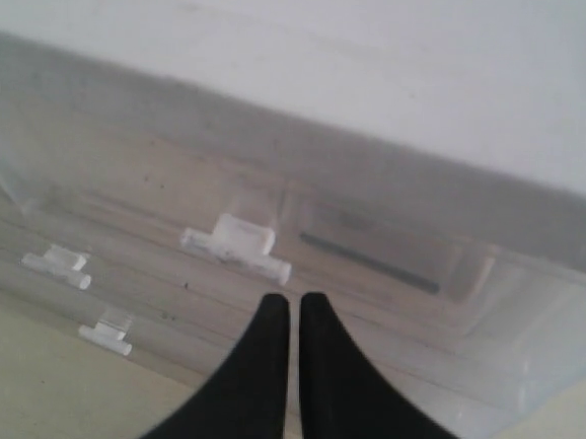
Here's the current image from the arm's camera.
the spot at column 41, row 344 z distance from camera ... 30.3 centimetres
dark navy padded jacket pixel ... Can't see any dark navy padded jacket
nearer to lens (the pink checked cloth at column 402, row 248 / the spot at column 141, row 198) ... Can't see any pink checked cloth
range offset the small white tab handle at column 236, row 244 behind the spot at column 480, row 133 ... 5.4 centimetres
